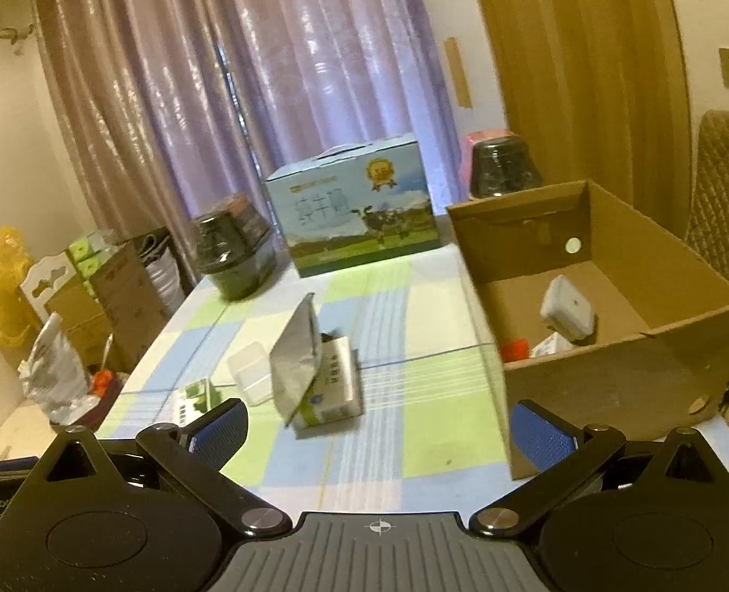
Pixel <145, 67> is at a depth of 1373 millimeters.
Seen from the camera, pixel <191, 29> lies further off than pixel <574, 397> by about 1051 millimeters.
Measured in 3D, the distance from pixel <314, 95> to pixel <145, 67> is 797 millimeters.
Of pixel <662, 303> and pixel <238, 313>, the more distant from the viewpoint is pixel <238, 313>.
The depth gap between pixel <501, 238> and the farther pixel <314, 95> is 942 millimeters.
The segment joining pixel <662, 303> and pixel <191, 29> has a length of 1798 millimeters.
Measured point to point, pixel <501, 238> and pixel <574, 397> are 325 millimeters apart.
